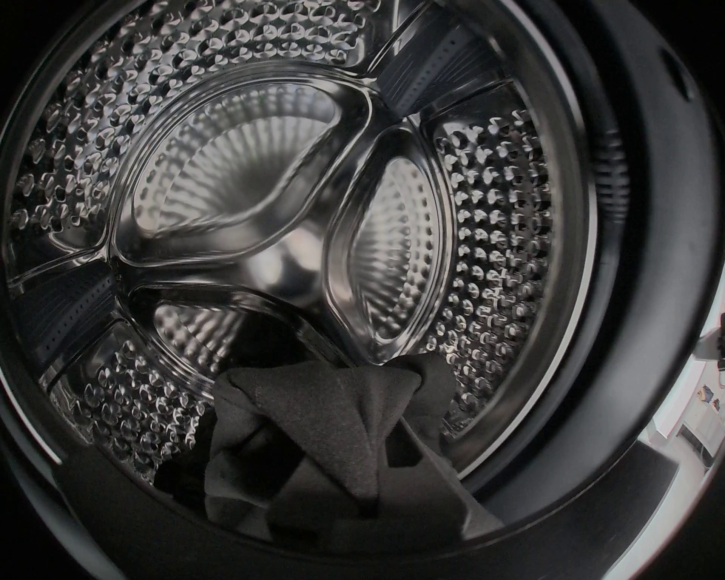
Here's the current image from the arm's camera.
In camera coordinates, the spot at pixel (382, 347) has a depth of 31 cm.
